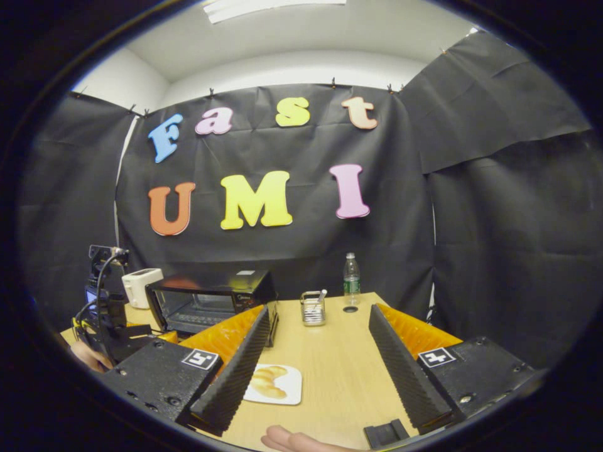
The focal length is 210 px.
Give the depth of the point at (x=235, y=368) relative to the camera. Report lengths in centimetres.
6.7
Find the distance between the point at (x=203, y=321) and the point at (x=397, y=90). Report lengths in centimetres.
179.6
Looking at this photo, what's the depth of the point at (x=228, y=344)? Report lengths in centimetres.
8.8
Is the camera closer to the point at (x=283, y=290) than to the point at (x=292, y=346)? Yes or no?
No
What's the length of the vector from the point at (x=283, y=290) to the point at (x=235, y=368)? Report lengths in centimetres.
89.2
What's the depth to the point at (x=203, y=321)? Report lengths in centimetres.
49.5
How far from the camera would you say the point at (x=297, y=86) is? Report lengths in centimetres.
107.9
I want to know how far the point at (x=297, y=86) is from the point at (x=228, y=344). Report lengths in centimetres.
152.5
